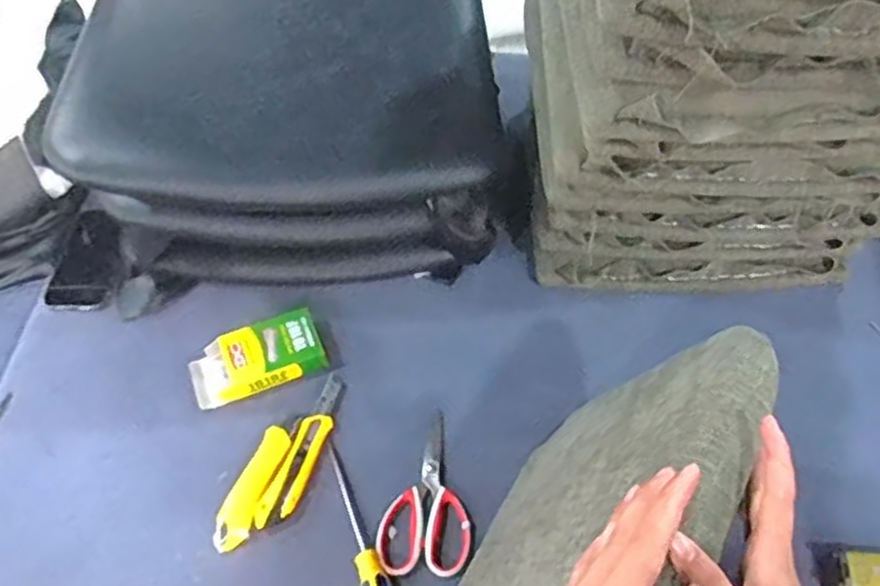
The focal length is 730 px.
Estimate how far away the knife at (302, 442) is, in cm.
85.5
